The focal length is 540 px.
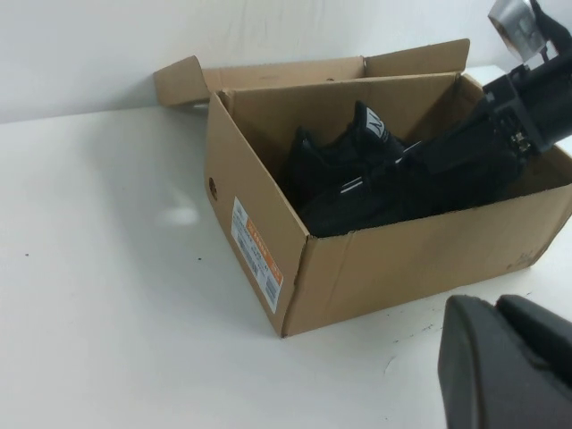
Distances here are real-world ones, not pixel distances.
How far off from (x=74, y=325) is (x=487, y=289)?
397mm

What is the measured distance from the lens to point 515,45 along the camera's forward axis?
428 mm

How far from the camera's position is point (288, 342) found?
1.567 feet

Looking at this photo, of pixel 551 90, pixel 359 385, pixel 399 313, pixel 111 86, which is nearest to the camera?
pixel 551 90

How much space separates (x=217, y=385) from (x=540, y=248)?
0.352m

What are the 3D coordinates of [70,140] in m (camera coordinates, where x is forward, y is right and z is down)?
(0.646, -0.251, -0.102)

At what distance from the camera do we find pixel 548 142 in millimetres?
419

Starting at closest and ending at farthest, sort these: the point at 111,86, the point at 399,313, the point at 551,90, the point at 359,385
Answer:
the point at 551,90
the point at 359,385
the point at 399,313
the point at 111,86

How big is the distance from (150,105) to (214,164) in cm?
21.6

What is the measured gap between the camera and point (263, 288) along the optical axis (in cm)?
49.1

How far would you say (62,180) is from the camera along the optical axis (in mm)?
591

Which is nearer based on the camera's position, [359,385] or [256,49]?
[359,385]

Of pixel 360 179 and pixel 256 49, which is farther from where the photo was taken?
pixel 256 49

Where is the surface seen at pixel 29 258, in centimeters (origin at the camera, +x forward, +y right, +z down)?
(50.5, -23.4, 3.0)

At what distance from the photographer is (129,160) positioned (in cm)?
63.5

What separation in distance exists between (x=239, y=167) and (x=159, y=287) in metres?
0.133

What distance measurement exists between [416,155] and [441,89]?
0.609ft

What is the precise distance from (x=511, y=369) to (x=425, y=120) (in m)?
0.613

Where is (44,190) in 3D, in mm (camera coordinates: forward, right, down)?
(576, -251, -38)

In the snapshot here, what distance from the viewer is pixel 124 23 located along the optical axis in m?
0.619

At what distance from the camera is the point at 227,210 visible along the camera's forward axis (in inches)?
21.45

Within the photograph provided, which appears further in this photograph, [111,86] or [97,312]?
[111,86]

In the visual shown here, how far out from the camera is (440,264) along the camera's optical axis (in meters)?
0.493
